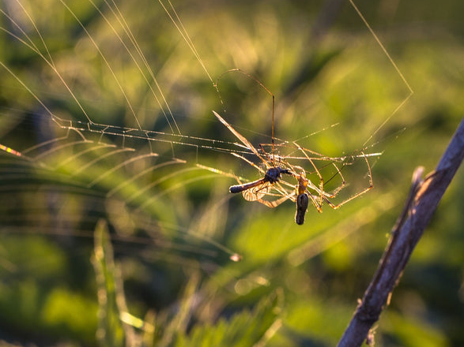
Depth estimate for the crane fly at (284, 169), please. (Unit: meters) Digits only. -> 0.299
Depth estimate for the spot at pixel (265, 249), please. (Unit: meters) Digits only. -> 0.406
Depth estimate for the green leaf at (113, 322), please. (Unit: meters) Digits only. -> 0.317
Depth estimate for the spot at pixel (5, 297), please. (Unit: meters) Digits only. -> 0.417
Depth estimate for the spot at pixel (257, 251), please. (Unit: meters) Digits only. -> 0.408
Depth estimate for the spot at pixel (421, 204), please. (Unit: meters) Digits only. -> 0.261
